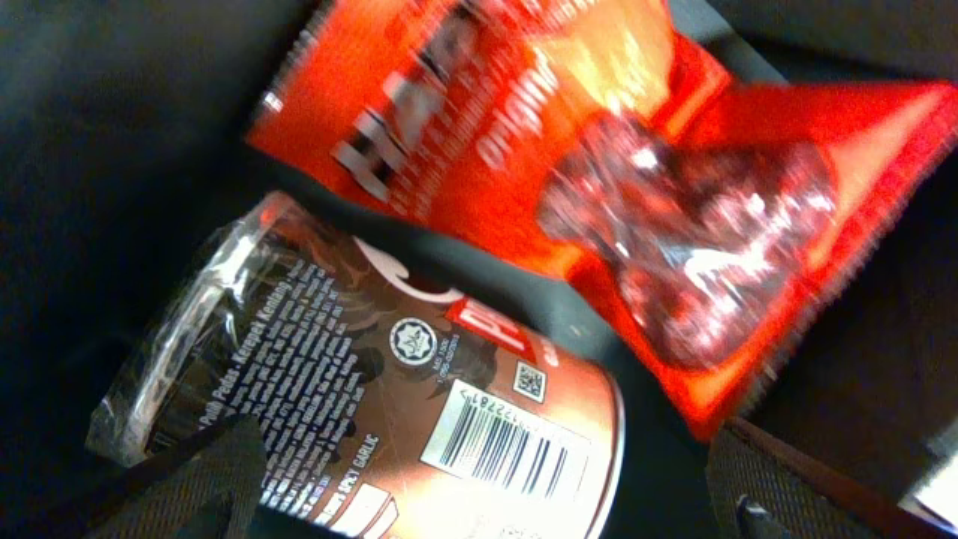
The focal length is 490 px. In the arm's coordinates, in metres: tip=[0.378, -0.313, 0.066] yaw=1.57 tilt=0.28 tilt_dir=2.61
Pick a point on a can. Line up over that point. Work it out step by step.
Can: pixel (440, 425)
Going straight down, the gripper lands at: (470, 412)
Offset right in the image ≈ -0.006 m
Offset up in the image ≈ -0.002 m
Image right, in the arm's axes = (cos(yaw), sin(yaw)) = (cos(1.57), sin(1.57)) = (0.001, 1.000)
Image up, in the arm's axes = (-sin(yaw), cos(yaw)) = (-1.000, 0.001)
Move = offset right * image right + offset up * image up = -0.006 * (0.001, 1.000) + (-0.002) * (-1.000, 0.001) = (0.002, -0.006) m
Goal = tip + move = (0.378, -0.313) + (0.002, -0.006) = (0.380, -0.319) m
Length of the move = sqrt(0.002^2 + (-0.006)^2) = 0.006 m
Lined up before the move (within 0.02 m)? 0.006 < 0.02, so yes
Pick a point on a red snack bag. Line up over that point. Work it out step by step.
Red snack bag: pixel (530, 125)
Going straight down, the gripper lands at: (470, 412)
Offset right in the image ≈ 0.015 m
Offset up in the image ≈ 0.062 m
Image right, in the arm's axes = (cos(yaw), sin(yaw)) = (cos(1.57), sin(1.57)) = (0.001, 1.000)
Image up, in the arm's axes = (-sin(yaw), cos(yaw)) = (-1.000, 0.001)
Move = offset right * image right + offset up * image up = 0.015 * (0.001, 1.000) + 0.062 * (-1.000, 0.001) = (-0.062, 0.015) m
Goal = tip + move = (0.378, -0.313) + (-0.062, 0.015) = (0.316, -0.298) m
Length of the move = sqrt((-0.062)^2 + 0.015^2) = 0.064 m
Lined up before the move (within 0.02 m)? 0.064 >= 0.02, so no
